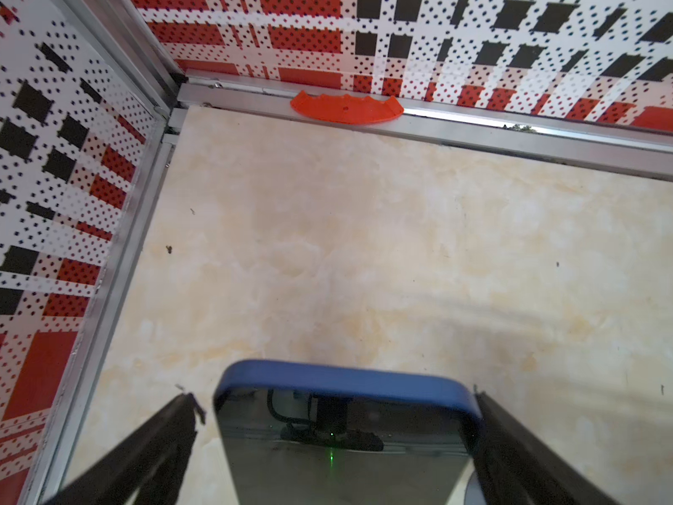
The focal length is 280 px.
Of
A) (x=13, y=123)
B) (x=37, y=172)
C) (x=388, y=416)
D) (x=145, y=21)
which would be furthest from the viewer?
(x=145, y=21)

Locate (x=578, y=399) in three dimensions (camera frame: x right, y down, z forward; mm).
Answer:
(183, 104, 220)

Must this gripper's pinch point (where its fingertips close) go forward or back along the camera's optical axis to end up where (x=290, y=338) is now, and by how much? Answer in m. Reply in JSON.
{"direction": "forward", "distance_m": 0.139}

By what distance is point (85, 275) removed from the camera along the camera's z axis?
27.9 centimetres

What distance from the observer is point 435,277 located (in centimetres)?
24.1

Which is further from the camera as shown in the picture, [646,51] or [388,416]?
[646,51]

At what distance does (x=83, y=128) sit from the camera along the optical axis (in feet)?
0.83

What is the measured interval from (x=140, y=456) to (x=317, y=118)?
28.5 cm

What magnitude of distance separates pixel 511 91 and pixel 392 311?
9.36 inches

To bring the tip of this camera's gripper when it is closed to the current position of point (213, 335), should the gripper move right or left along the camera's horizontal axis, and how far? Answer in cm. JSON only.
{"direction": "left", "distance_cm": 10.0}

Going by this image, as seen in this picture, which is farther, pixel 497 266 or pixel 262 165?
pixel 262 165

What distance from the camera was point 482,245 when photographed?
0.809 feet

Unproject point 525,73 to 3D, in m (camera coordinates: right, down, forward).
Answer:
(0.175, -0.156, 0.265)

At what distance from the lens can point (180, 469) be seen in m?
0.09

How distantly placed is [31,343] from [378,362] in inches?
11.73

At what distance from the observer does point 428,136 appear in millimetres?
287

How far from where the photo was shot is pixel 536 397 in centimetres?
22.1

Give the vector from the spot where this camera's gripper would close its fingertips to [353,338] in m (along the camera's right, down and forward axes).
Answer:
(0.016, 0.016, 0.138)

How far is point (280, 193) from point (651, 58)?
32.4 centimetres

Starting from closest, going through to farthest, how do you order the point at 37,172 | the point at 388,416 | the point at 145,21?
the point at 388,416 → the point at 37,172 → the point at 145,21

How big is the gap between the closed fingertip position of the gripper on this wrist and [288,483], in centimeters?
2.4

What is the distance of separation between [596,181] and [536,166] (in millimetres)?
51

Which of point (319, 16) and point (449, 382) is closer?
point (449, 382)

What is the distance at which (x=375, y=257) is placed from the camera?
246mm

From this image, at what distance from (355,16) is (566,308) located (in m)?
0.28

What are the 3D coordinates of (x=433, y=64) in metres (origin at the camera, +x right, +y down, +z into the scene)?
(0.092, -0.167, 0.269)

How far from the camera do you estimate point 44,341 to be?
0.25 meters
